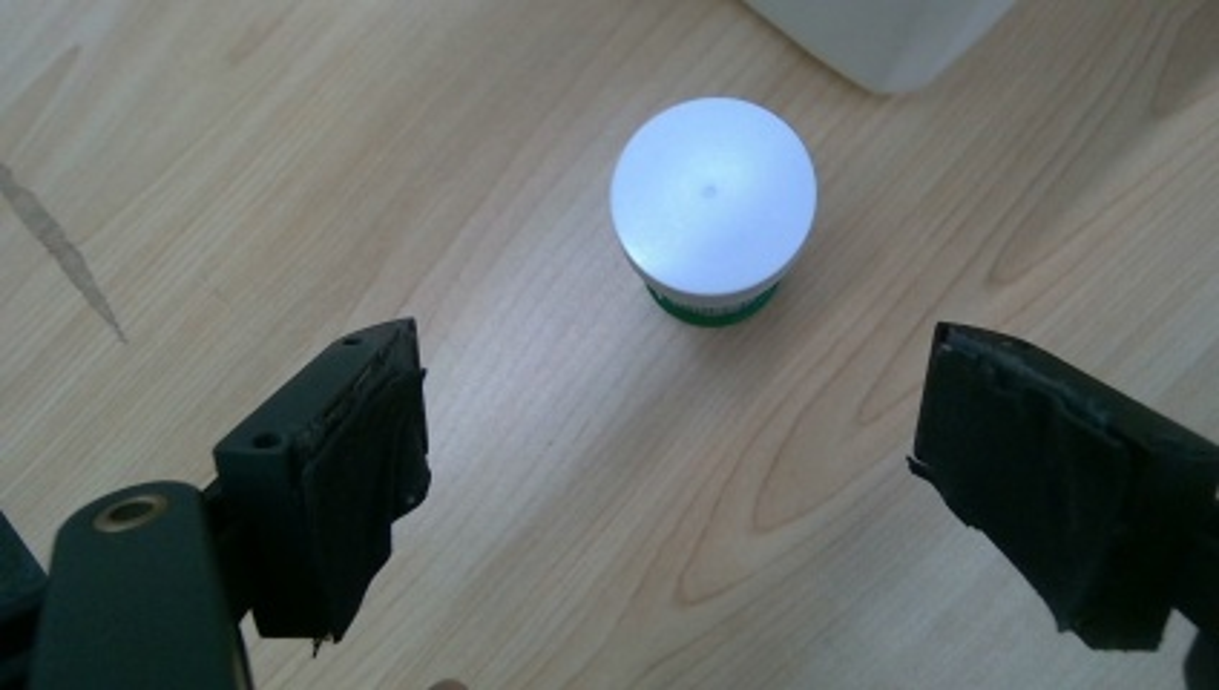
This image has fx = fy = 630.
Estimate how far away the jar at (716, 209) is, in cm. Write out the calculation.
True size ≈ 4.0 cm
Endpoints: (624, 147), (791, 259)
Size in the image = √((791 − 624)² + (259 − 147)²) = 201 px
Distance from the camera = focal length × true size / size in the image = 630 × 4.0 / 201 = 12.5 cm
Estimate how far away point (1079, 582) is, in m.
0.072
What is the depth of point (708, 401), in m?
0.170
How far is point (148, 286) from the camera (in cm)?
20.6
